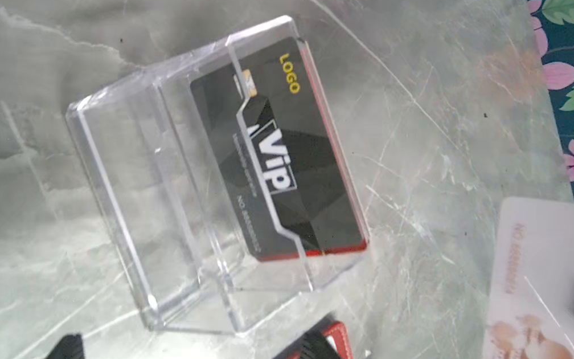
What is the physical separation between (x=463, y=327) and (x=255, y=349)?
0.742 ft

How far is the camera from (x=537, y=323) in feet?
0.536

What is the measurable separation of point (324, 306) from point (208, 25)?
0.177 meters

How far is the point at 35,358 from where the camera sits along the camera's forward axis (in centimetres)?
14.2

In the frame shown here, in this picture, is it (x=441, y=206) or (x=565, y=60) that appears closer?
(x=441, y=206)

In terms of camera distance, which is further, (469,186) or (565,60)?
(565,60)

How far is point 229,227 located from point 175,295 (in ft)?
0.145

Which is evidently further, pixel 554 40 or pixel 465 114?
pixel 554 40

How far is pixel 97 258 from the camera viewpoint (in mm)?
161

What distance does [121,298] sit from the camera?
16.8 centimetres

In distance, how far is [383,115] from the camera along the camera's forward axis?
32.6cm

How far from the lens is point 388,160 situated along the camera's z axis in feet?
1.065

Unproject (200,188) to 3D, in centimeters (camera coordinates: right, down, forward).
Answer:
(-4.7, 0.4, 19.9)

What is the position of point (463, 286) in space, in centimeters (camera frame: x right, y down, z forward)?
(14.5, 8.3, 38.5)

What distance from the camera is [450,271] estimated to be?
37.3 cm

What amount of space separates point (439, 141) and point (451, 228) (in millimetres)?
73

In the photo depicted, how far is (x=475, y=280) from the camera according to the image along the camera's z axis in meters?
0.401

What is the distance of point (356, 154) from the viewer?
29.7cm

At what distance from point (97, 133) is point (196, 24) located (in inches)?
3.34

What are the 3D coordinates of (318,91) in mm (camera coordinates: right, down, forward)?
(11, -34, 159)

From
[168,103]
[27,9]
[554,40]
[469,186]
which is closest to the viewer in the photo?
[27,9]

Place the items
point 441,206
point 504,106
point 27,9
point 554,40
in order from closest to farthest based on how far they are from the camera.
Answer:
1. point 27,9
2. point 441,206
3. point 504,106
4. point 554,40

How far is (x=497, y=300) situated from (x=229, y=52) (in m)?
0.135
